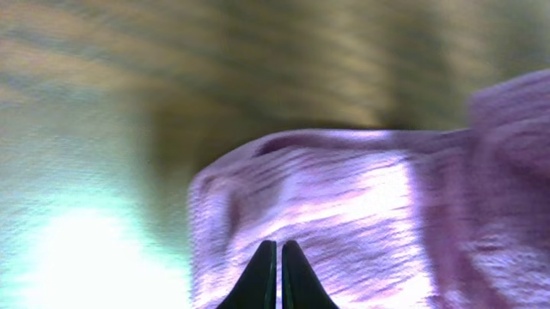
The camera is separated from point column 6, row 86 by 105 millimetres.
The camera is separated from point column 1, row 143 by 106 millimetres.
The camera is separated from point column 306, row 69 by 146 millimetres.
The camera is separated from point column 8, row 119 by 106 millimetres.
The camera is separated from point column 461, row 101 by 186 millimetres.
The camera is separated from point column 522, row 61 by 203 millimetres.
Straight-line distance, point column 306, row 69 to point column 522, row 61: 176 millimetres.
